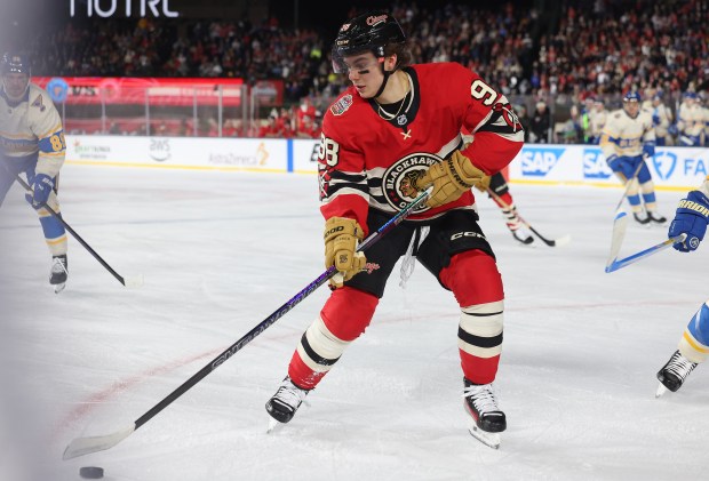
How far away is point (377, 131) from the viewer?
8.59ft

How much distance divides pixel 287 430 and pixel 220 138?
1270 cm

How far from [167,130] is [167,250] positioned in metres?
9.69

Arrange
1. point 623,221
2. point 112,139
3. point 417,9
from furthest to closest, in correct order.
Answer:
point 417,9
point 112,139
point 623,221

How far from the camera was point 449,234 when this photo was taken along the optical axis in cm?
273

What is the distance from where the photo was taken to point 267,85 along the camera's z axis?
1842cm

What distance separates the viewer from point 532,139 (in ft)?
42.3

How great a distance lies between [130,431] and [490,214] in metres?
6.86

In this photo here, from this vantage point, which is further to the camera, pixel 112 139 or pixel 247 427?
pixel 112 139

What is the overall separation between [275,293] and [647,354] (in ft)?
6.66

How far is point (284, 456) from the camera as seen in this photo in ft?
8.33

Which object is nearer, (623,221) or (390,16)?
(390,16)

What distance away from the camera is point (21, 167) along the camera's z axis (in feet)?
17.6

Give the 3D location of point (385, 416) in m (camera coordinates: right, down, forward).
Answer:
(0.09, 0.52, 2.92)

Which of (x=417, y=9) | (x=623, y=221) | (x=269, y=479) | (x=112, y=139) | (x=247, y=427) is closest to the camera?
(x=269, y=479)

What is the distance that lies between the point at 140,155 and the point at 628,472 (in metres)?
14.2

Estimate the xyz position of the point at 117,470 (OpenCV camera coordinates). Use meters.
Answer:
(-0.59, 0.57, 2.42)

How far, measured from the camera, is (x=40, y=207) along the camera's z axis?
5.20 metres

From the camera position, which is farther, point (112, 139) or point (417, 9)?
point (417, 9)

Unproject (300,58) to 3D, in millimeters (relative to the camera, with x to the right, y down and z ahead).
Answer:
(-1116, -3734, 20109)

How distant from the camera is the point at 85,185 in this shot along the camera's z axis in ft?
39.9

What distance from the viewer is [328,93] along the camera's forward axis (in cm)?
1748

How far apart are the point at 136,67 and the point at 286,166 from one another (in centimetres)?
723
